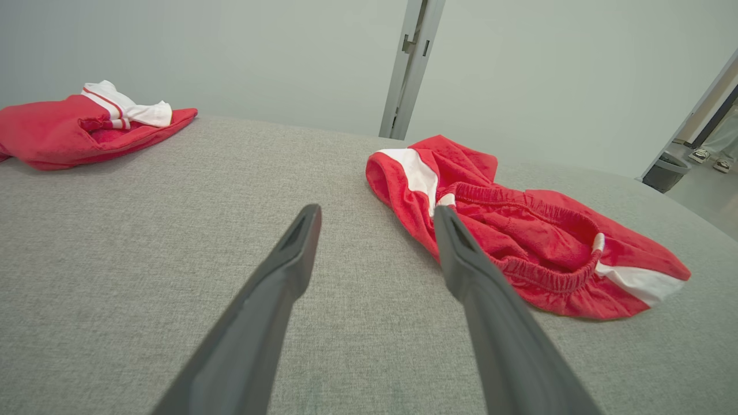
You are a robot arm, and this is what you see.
Along the camera's viewing axis, the point at 234,234 is 0.226 m out.
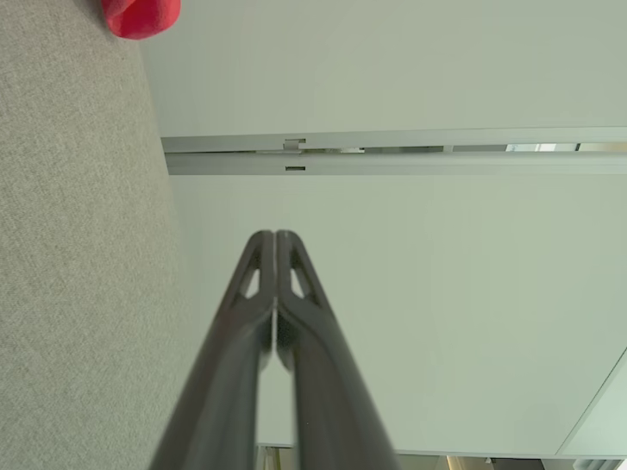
Along the camera's viewing axis, the point at 16,364 is 0.185 m out.
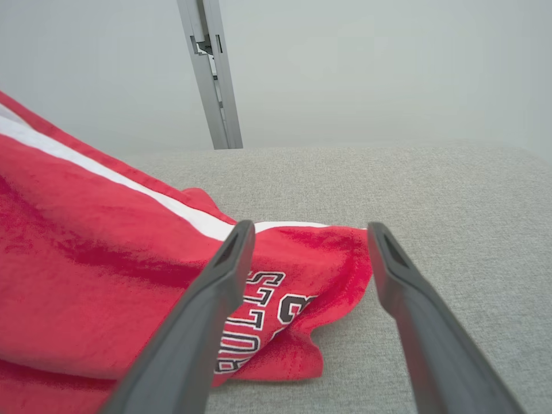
Along the camera's viewing axis, the point at 306,157 is 0.387 m out.
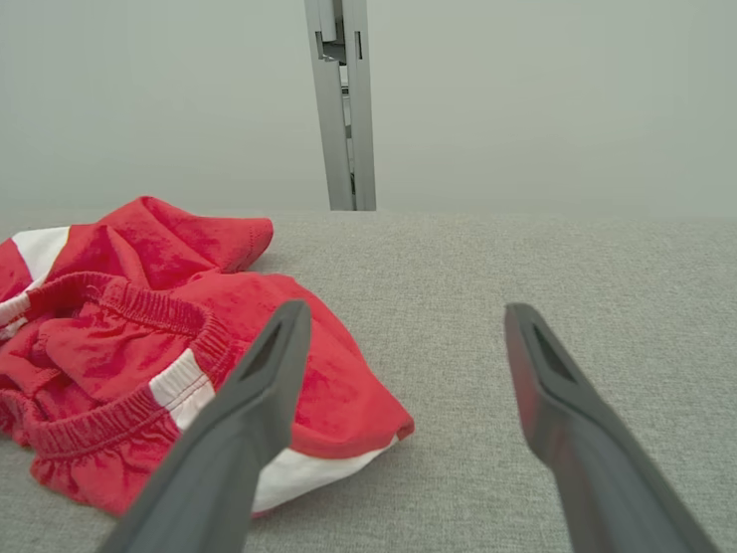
Along the camera's viewing axis, the point at 563,321 is 0.298 m out.
